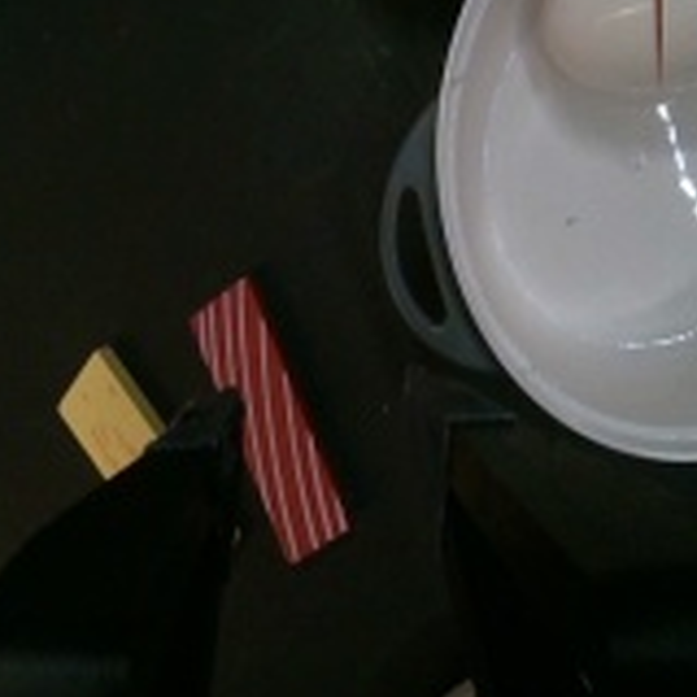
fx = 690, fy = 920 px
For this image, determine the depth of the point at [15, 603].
7.3 centimetres
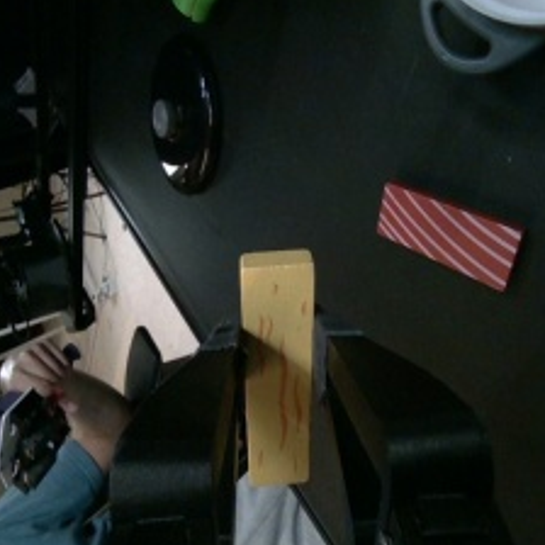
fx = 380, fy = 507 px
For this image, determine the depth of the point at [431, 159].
21.8 centimetres
